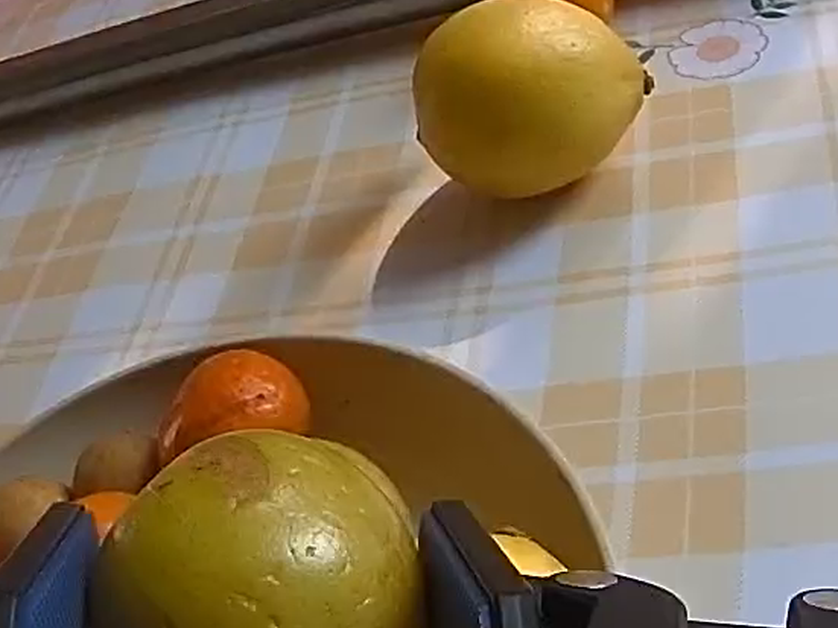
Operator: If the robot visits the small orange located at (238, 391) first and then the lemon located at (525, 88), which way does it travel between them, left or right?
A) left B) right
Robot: B) right
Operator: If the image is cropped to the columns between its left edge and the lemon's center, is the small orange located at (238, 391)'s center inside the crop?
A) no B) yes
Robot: B) yes
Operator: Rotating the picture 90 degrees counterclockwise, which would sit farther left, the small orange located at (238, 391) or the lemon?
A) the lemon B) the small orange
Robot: A) the lemon
